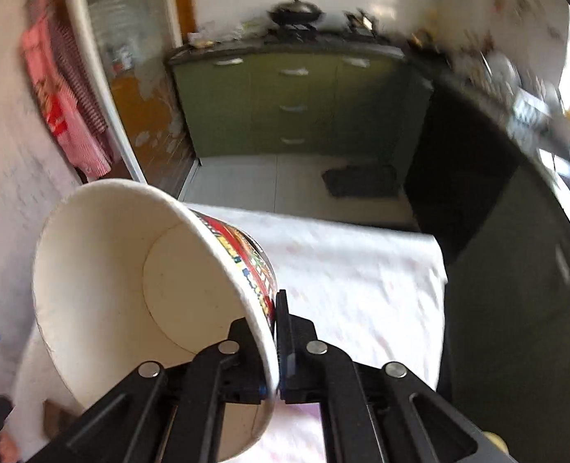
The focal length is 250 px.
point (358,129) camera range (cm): 136
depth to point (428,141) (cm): 96
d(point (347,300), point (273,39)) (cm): 137
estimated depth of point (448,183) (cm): 85
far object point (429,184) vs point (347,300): point (429,184)
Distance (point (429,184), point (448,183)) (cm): 16
